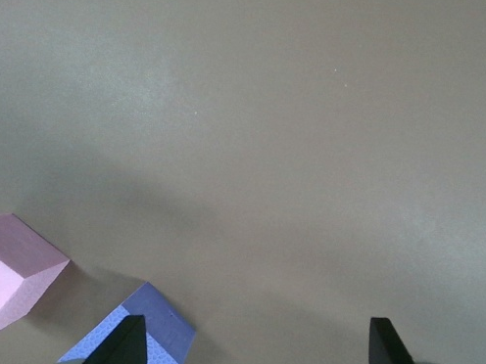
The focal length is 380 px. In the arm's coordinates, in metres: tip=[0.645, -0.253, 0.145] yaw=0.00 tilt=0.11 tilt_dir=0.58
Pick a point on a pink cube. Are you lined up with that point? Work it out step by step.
Pink cube: at (11, 264)
Going straight down, the gripper lands at: (252, 265)
Error right in the picture ≈ -0.158 m
Error up in the picture ≈ 0.018 m
Picture right, in the arm's axes = (cos(yaw), sin(yaw)) = (cos(0.00), sin(0.00)) = (1.000, 0.000)
Picture up, in the arm's axes = (-sin(yaw), cos(yaw)) = (0.000, 1.000)
Move = error right * picture right + error up * picture up = -0.158 * (1.000, 0.000) + 0.018 * (0.000, 1.000) = (-0.158, 0.018) m
Target = tip + move = (0.645, -0.253) + (-0.158, 0.018) = (0.487, -0.235) m
Length of the move = sqrt((-0.158)^2 + 0.018^2) = 0.159 m
Lined up (within 0.02 m)? 0.159 >= 0.02, so no
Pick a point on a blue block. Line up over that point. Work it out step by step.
Blue block: at (170, 335)
Going straight down, the gripper lands at: (252, 265)
Error right in the picture ≈ -0.061 m
Error up in the picture ≈ -0.043 m
Picture right, in the arm's axes = (cos(yaw), sin(yaw)) = (cos(0.00), sin(0.00)) = (1.000, 0.000)
Picture up, in the arm's axes = (-sin(yaw), cos(yaw)) = (0.000, 1.000)
Move = error right * picture right + error up * picture up = -0.061 * (1.000, 0.000) + (-0.043) * (0.000, 1.000) = (-0.061, -0.043) m
Target = tip + move = (0.645, -0.253) + (-0.061, -0.043) = (0.584, -0.296) m
Length of the move = sqrt((-0.061)^2 + (-0.043)^2) = 0.075 m
Lined up before moving (within 0.02 m)? 0.075 >= 0.02, so no
